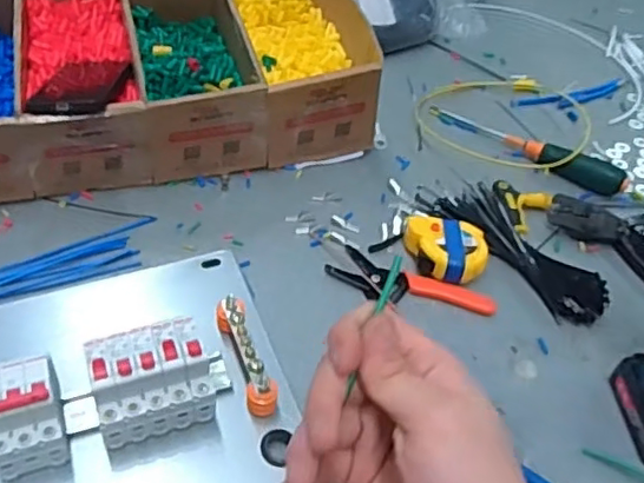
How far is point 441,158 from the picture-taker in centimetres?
83.4

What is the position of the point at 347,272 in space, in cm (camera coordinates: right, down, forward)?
(2.3, 3.0, 69.4)

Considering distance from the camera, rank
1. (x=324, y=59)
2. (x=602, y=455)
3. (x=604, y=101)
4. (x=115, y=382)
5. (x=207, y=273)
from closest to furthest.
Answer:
1. (x=115, y=382)
2. (x=602, y=455)
3. (x=207, y=273)
4. (x=324, y=59)
5. (x=604, y=101)

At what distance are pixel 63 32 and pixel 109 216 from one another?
0.27m

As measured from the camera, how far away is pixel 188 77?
816mm

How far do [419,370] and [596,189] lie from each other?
0.55m

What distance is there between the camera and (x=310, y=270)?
0.69 metres

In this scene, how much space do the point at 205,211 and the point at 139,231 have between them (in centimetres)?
7.6

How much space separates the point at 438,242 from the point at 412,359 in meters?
0.36

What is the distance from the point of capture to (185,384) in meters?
0.53

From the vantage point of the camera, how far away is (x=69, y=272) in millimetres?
657

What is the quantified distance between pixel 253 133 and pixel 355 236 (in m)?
0.16

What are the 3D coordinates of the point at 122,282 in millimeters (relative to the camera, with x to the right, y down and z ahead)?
(-197, 40, 654)

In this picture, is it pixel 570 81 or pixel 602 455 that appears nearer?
pixel 602 455

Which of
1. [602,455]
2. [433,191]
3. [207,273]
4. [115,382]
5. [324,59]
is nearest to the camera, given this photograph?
[115,382]

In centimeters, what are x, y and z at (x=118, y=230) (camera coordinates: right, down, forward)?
(-21.6, -1.2, 70.3)

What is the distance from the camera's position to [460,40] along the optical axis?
3.331 ft

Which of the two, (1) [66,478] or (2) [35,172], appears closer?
(1) [66,478]

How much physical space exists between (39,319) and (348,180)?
0.37 metres

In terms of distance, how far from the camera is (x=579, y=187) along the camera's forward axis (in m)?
0.83

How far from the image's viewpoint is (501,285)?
0.70m

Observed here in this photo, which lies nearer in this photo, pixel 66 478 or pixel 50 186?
pixel 66 478

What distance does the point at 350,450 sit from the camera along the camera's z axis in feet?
1.18
